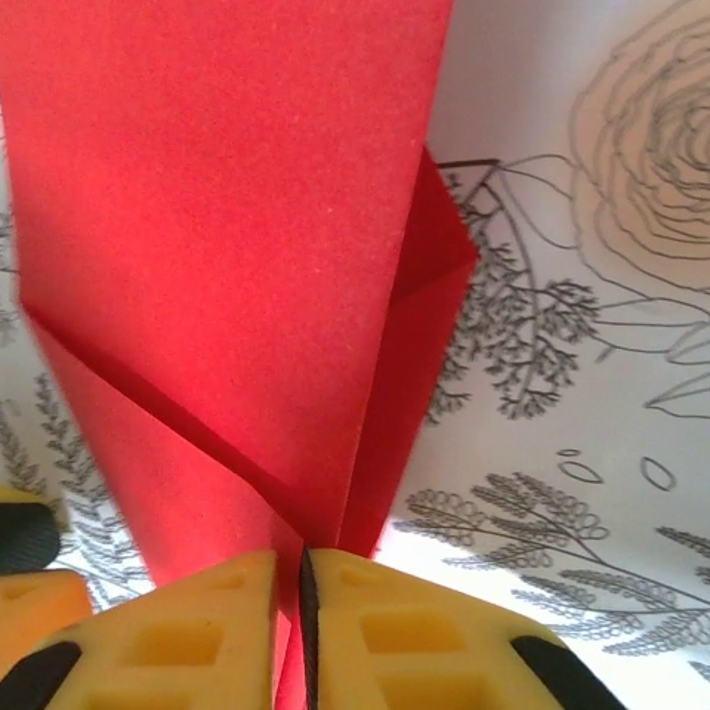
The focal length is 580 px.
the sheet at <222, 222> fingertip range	5.8 centimetres.
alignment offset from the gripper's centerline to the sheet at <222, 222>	1.1 centimetres left / 5.1 centimetres up.
